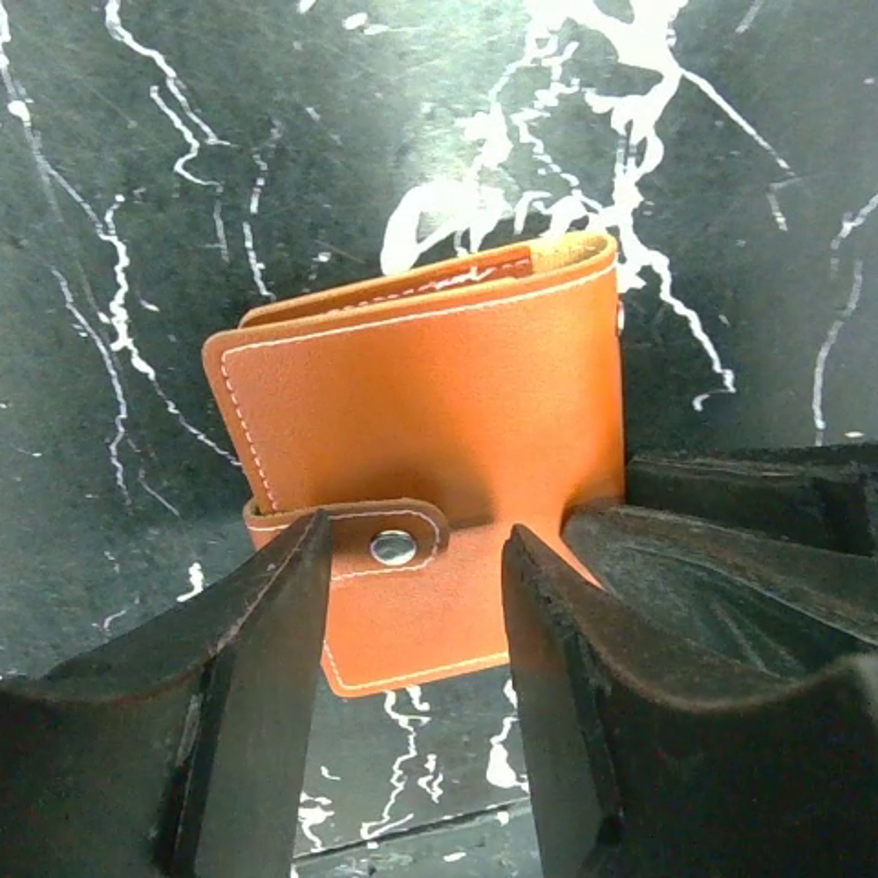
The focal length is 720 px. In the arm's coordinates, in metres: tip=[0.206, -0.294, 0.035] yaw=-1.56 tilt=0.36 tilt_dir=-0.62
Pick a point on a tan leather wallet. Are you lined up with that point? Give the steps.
Tan leather wallet: pixel (438, 403)
Where the gripper would land: (413, 535)
Error right in the image ≈ 0.006 m
Error up in the image ≈ 0.029 m
Image right, in the arm's axes = (cos(yaw), sin(yaw)) = (cos(-1.56), sin(-1.56)) = (0.011, -1.000)
Image up, in the arm's axes = (-sin(yaw), cos(yaw)) = (1.000, 0.011)
Move = error right × image right + error up × image up = 0.006 × (0.011, -1.000) + 0.029 × (1.000, 0.011) = (0.029, -0.006) m
Goal = tip + move = (0.206, -0.294) + (0.029, -0.006) = (0.235, -0.300) m
Distance to move = √(0.029² + (-0.006)²) = 0.030 m
Lined up (within 0.02 m)? 0.030 ≥ 0.02, so no
